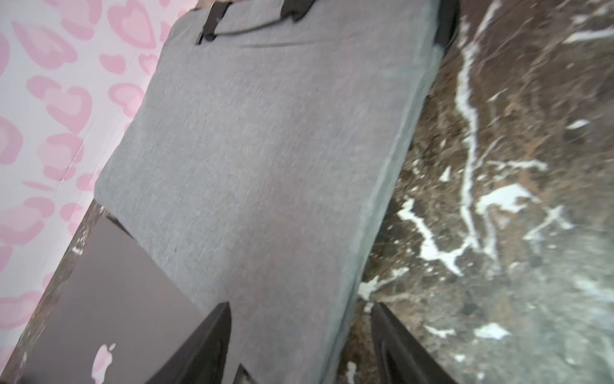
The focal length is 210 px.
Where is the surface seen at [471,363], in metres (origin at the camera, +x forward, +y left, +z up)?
(0.115, -0.092, -0.086)

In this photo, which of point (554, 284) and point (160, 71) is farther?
point (160, 71)

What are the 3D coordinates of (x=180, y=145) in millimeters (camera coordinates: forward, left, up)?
(232, 129, 46)

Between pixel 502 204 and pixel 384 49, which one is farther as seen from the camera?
pixel 384 49

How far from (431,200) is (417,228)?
0.82 inches

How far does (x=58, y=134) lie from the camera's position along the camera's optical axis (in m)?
0.349

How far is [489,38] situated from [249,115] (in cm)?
19.6

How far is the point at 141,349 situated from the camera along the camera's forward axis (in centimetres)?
20.2

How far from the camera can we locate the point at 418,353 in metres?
0.067

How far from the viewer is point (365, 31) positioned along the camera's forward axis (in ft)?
0.528

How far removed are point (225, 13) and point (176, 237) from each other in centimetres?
25.6

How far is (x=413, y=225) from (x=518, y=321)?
0.216ft

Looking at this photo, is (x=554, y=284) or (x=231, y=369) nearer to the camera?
(x=554, y=284)

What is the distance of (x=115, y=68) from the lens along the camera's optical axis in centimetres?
38.7

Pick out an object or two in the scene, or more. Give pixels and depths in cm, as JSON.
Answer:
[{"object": "closed grey laptop", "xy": [109, 293], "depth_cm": 24.9}]

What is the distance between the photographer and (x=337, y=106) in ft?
0.507

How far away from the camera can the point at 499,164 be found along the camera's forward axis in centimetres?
13.6

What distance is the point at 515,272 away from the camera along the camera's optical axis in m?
0.118
